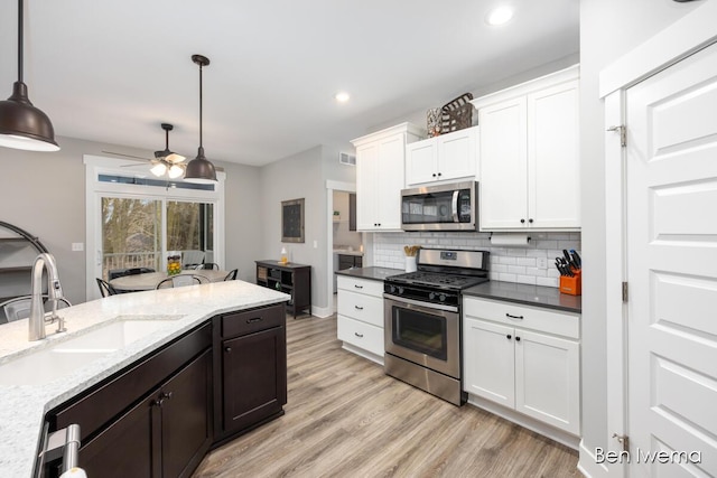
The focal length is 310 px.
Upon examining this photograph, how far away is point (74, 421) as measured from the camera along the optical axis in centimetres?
99

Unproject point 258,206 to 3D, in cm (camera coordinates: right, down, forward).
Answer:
(-208, -67, 637)

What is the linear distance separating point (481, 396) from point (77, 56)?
4049 millimetres

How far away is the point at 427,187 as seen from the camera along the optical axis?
116 inches

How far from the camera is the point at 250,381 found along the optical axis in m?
2.06

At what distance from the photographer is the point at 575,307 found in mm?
1857

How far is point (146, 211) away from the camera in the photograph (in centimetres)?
511

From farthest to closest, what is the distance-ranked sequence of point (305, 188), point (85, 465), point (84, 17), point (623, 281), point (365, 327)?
point (305, 188), point (365, 327), point (84, 17), point (623, 281), point (85, 465)

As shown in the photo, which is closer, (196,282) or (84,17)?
(84,17)

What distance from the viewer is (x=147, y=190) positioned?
199 inches

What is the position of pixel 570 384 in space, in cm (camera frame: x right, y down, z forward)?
(130, 89, 188)

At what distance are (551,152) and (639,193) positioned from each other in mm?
854

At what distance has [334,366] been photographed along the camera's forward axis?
3.14 meters

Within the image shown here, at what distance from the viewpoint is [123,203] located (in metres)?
4.88

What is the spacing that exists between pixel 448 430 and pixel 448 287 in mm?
1002

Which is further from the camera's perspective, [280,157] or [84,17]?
[280,157]

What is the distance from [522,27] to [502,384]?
8.11ft

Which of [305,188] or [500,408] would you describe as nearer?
[500,408]

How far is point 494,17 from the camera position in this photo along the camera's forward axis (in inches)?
77.2

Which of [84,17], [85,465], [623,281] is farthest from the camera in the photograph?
[84,17]

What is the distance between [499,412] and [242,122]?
4.04 m

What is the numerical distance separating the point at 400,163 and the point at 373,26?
54.0 inches

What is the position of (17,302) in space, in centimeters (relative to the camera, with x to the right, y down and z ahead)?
(-216, 40, 194)
